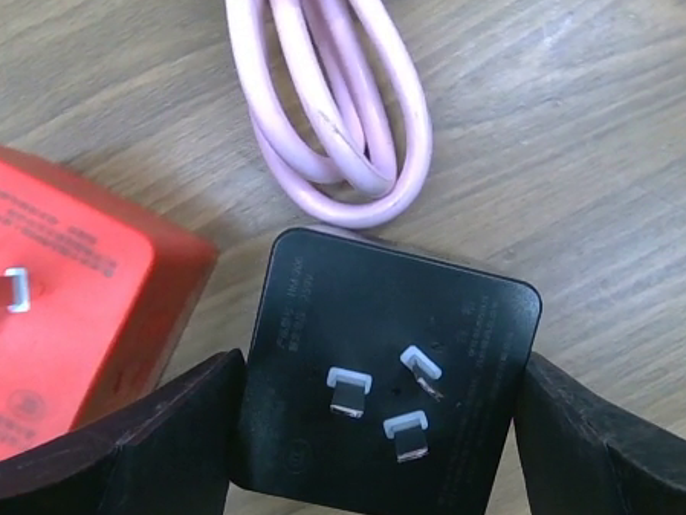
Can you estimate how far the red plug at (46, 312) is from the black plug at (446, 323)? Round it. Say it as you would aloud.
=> Eight centimetres.
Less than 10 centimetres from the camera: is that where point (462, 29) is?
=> No.
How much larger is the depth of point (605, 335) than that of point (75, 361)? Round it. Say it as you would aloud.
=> Five centimetres.
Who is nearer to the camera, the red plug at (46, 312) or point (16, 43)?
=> The red plug at (46, 312).
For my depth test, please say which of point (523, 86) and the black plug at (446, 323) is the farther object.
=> Point (523, 86).
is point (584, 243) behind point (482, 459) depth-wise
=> Yes.
